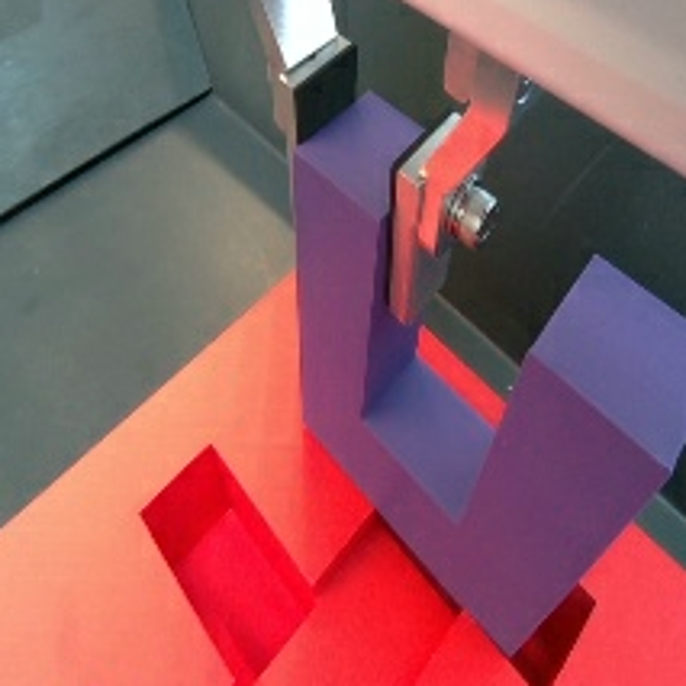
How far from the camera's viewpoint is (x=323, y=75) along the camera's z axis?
130 mm

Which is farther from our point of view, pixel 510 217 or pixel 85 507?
pixel 510 217

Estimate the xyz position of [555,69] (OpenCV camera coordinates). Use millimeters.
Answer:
(30, -29, 70)

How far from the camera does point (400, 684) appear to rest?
170 millimetres

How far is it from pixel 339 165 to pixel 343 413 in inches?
2.81

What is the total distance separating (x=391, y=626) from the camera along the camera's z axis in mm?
178

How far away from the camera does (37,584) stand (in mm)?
177

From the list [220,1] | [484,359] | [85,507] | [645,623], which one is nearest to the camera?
[645,623]

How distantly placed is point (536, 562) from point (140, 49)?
1.325ft

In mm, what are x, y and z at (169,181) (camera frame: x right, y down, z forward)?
(-128, -89, 370)

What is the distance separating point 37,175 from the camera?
1.176 feet

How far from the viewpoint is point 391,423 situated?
0.17 metres

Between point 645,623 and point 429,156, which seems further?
point 645,623

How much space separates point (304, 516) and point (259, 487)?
0.066 feet

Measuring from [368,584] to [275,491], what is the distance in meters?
0.04

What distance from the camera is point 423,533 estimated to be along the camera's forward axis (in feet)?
0.57

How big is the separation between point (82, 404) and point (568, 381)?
0.26 m

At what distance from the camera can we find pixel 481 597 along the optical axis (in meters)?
0.16

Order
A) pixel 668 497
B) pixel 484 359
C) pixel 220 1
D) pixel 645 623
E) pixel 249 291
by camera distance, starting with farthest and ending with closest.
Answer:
pixel 220 1, pixel 249 291, pixel 484 359, pixel 668 497, pixel 645 623

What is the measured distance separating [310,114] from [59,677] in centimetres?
15.6

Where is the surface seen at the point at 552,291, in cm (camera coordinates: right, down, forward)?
(10.9, -2.0, 26.2)

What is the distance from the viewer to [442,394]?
180mm
